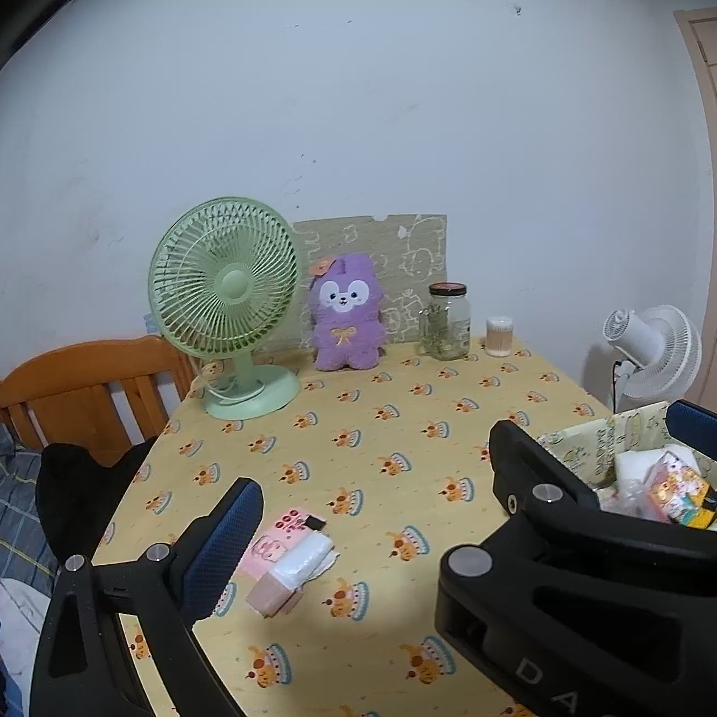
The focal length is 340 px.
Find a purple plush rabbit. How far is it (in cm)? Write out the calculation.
Position in the image: (344, 315)
Opposite edges: (314, 313), (379, 310)
Size in the image = √((379 - 314)² + (313 - 310)²) = 65 px
Real size ≈ 12.3 cm
Distance = focal length · real size / size in the image = 340 · 12.3 / 65 = 64.3 cm
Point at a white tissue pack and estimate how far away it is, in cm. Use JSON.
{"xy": [289, 557], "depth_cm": 25.6}
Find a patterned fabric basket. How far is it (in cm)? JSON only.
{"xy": [581, 442], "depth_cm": 26.6}
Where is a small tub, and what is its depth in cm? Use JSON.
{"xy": [499, 337], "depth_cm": 65.3}
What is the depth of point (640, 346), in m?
0.663
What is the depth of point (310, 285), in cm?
65.8
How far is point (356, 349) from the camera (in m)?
0.616
